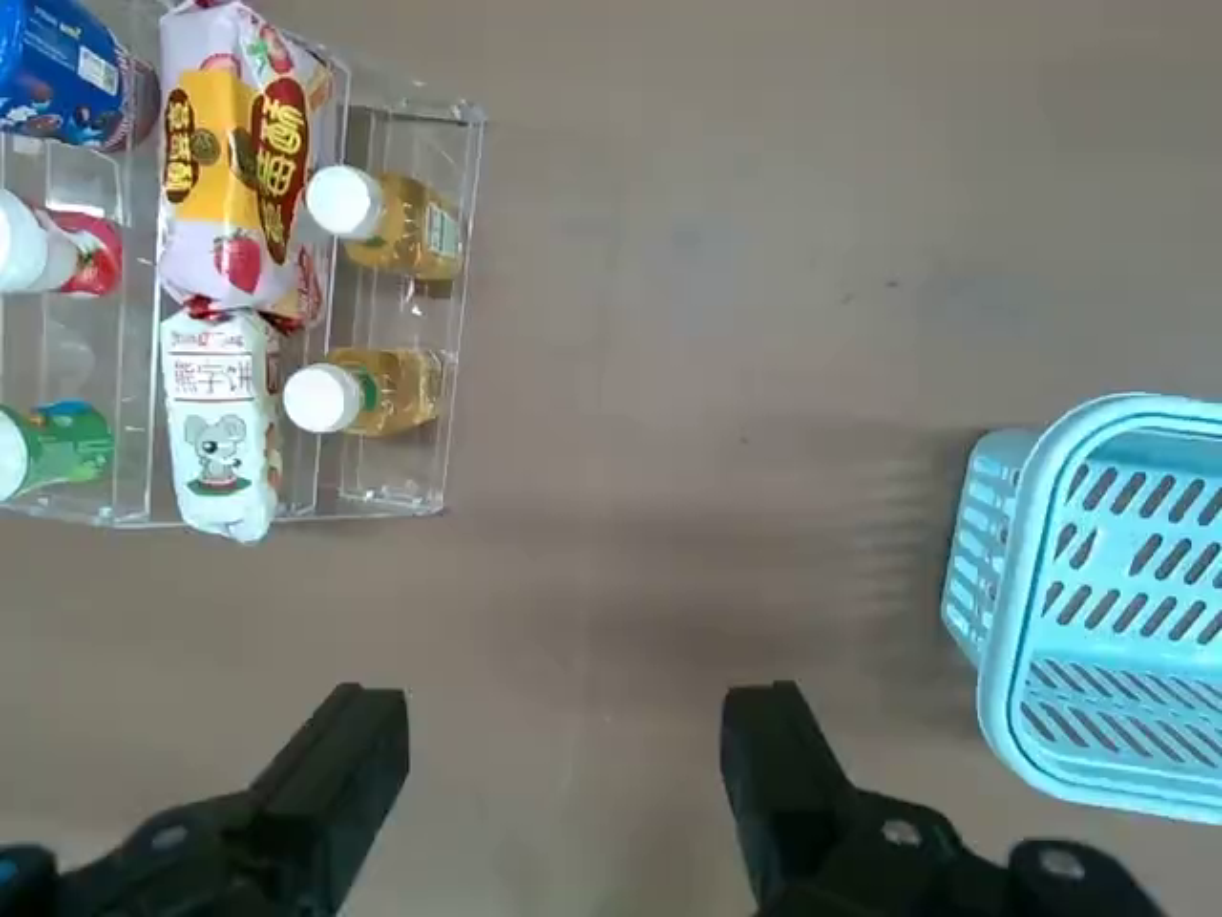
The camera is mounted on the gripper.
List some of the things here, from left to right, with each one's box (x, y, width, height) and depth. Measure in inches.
- clear plastic organizer: [0, 0, 485, 527]; 21.5 in
- blue can: [0, 0, 160, 149]; 14.2 in
- green bottle white cap: [0, 411, 31, 91]; 15.3 in
- strawberry snack bag: [158, 2, 180, 327]; 16.5 in
- white snack carton: [160, 309, 123, 234]; 17.0 in
- green bottle white cap: [283, 363, 80, 71]; 17.1 in
- green bottle white cap: [306, 164, 78, 77]; 16.4 in
- light blue plastic basket: [941, 395, 281, 428]; 22.8 in

